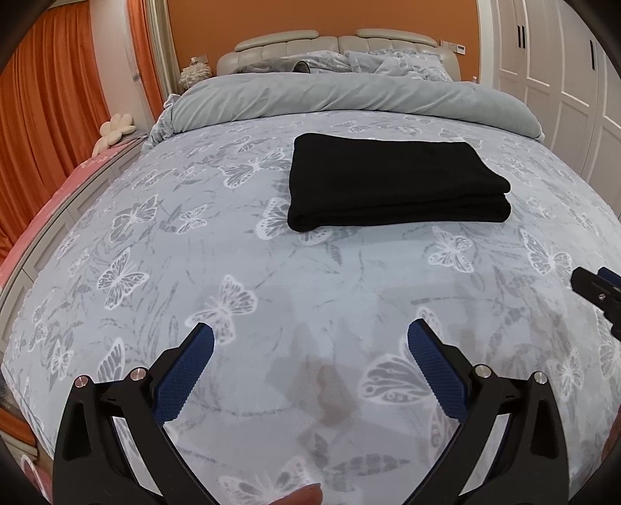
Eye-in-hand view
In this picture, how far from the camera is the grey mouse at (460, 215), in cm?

No grey mouse in view

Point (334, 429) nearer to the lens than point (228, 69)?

Yes

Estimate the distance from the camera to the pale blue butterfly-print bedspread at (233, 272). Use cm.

25.6

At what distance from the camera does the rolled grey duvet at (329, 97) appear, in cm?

73.8

